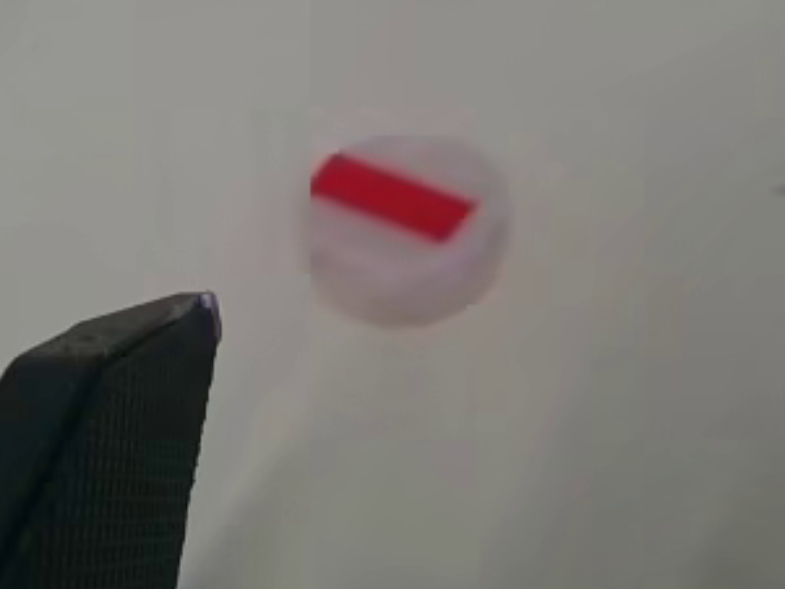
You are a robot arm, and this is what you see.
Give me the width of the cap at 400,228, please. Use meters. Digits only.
0.04

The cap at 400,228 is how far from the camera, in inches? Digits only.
7

